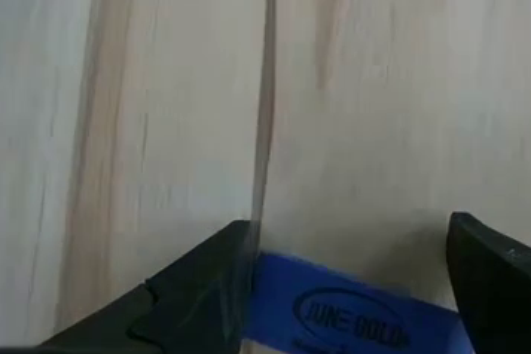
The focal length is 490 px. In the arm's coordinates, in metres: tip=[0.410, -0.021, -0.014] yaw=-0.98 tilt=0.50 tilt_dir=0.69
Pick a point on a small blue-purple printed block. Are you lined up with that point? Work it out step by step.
Small blue-purple printed block: pixel (356, 326)
Where the gripper would land: (358, 245)
Offset right in the picture ≈ -0.001 m
Offset up in the picture ≈ -0.016 m
Picture right, in the arm's axes = (cos(yaw), sin(yaw)) = (cos(-0.98), sin(-0.98)) = (0.557, -0.830)
Picture up, in the arm's axes = (-sin(yaw), cos(yaw)) = (0.830, 0.557)
Move = offset right * picture right + offset up * picture up = -0.001 * (0.557, -0.830) + (-0.016) * (0.830, 0.557) = (-0.014, -0.008) m
New position = tip + move = (0.410, -0.021) + (-0.014, -0.008) = (0.396, -0.029) m
Length of the move = sqrt((-0.014)^2 + (-0.008)^2) = 0.016 m
Lined up (within 0.02 m)? 0.016 < 0.02, so yes
